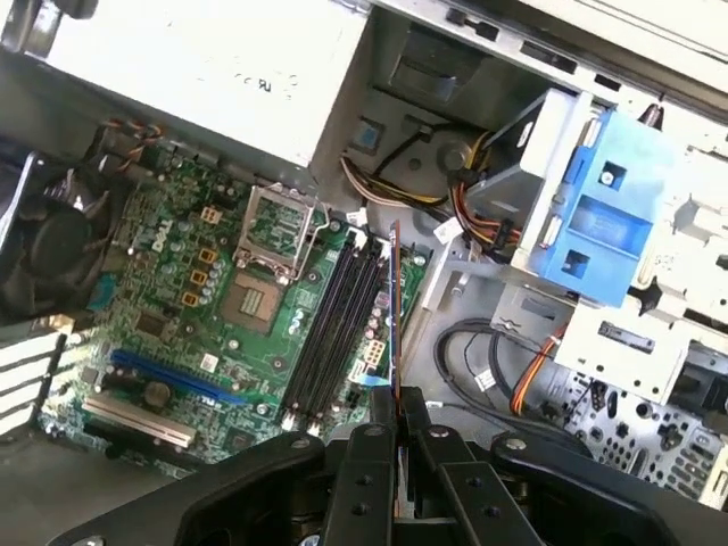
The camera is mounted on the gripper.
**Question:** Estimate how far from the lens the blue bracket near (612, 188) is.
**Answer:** 207mm

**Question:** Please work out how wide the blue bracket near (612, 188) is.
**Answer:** 44mm

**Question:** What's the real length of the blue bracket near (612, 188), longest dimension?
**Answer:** 81mm

